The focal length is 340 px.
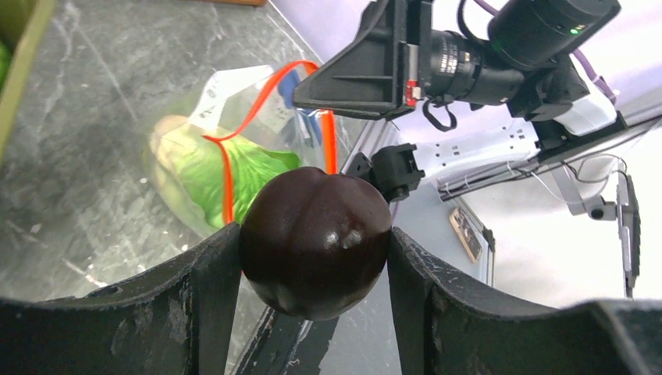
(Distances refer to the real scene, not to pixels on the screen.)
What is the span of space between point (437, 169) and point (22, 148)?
52.1 centimetres

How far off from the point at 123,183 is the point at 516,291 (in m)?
1.425

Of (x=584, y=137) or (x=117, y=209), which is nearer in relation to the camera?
(x=117, y=209)

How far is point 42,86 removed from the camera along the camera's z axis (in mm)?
366

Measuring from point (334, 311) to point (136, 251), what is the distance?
0.327 meters

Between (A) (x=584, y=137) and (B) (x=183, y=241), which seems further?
(A) (x=584, y=137)

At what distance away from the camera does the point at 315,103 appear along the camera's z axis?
261 millimetres

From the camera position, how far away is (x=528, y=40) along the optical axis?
9.98 inches

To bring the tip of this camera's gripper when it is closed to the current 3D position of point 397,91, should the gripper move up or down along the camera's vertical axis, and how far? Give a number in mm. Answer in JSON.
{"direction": "up", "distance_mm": 95}

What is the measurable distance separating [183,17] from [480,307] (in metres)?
0.611

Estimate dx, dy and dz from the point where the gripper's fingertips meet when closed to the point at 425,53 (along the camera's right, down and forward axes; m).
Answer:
(0.080, -0.123, 0.110)

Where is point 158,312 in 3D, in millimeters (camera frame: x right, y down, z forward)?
(-36, 26, 70)

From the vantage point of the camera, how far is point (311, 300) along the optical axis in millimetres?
122

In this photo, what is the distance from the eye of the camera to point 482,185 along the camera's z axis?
32.58 inches

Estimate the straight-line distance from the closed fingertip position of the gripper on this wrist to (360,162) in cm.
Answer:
54.4

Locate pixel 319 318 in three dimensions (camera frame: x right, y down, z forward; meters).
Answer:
(-0.004, 0.050, 0.131)

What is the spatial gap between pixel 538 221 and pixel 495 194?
0.173m

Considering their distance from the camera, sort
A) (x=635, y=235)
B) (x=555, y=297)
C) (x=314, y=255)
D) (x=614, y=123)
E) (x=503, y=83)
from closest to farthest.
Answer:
(x=314, y=255)
(x=503, y=83)
(x=614, y=123)
(x=635, y=235)
(x=555, y=297)

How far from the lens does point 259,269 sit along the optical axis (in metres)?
0.124

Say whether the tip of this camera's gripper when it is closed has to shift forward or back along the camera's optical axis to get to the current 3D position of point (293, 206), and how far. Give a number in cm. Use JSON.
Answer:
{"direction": "back", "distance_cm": 2.4}

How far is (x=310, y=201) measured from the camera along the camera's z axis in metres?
0.125

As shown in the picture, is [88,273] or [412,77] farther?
[88,273]

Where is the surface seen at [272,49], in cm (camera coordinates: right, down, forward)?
(-11.1, -27.0, 64.9)

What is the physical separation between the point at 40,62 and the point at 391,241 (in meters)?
0.454

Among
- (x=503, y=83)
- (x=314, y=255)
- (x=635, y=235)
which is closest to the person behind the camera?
(x=314, y=255)

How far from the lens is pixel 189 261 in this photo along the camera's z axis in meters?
0.097

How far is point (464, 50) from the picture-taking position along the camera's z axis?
28.1 centimetres
